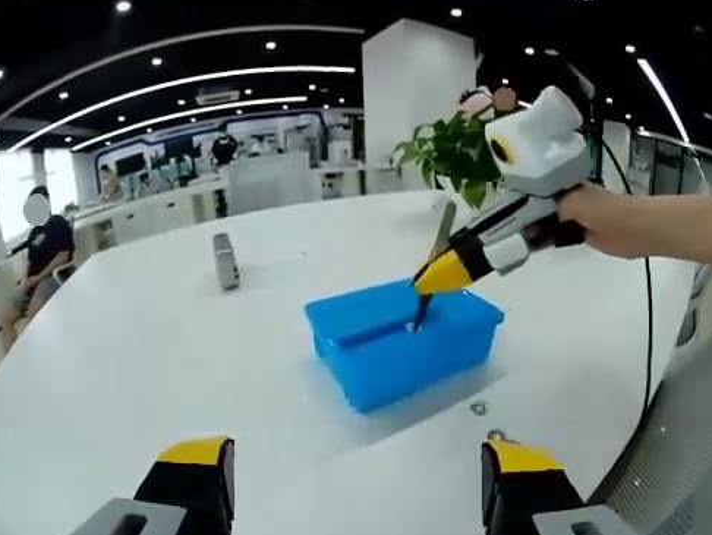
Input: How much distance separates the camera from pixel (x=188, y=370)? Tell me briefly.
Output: Looks like 29.1 cm.
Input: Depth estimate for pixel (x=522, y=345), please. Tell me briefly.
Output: Roughly 30.8 cm.
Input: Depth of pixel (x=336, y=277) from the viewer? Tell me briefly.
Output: Approximately 50.0 cm.
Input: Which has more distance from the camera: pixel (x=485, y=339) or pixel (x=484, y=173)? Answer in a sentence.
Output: Pixel (x=484, y=173) is deeper.
